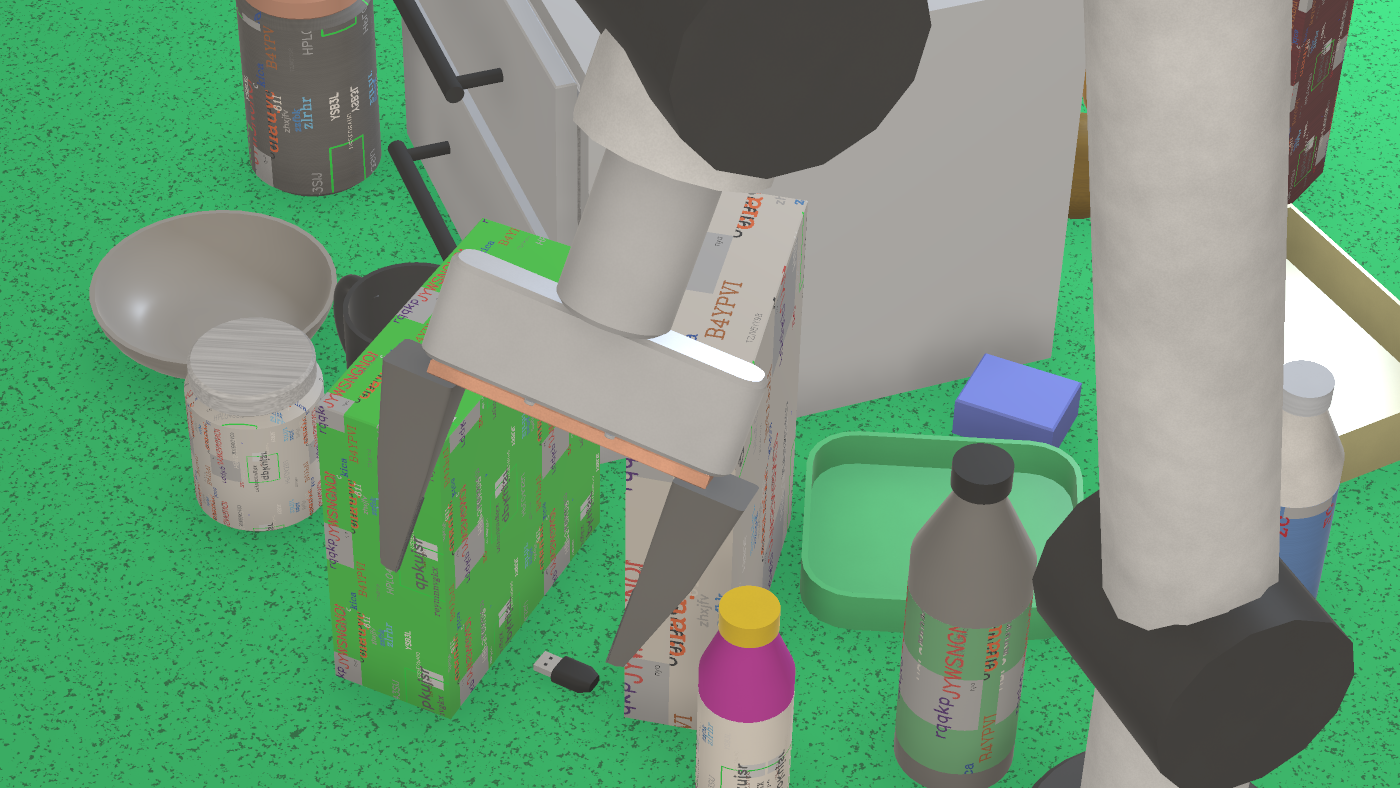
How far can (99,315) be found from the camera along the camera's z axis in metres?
1.879

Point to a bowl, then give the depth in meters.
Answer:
(208, 282), 1.955 meters

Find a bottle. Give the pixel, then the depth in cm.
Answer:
(745, 696), 157.5 cm

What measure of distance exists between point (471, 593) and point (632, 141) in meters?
0.529

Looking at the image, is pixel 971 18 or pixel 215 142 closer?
pixel 971 18

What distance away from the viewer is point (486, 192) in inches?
74.39

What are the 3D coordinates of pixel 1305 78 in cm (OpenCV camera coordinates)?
(36.9, -19.2, 196.9)

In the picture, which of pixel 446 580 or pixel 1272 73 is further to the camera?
pixel 446 580

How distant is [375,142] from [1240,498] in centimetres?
80.6

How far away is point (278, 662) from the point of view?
172.5 cm

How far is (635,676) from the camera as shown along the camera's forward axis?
1.677 meters

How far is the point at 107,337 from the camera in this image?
1925 millimetres

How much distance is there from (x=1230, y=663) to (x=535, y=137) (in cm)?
52.6

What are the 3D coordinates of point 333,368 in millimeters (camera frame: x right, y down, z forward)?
(-217, -15, 1908)

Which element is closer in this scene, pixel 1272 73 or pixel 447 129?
pixel 1272 73

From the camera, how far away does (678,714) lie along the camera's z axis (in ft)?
5.537

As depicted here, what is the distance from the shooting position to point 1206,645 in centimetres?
142.8

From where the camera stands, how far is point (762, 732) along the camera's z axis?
159.1 cm

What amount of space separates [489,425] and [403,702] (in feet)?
0.581
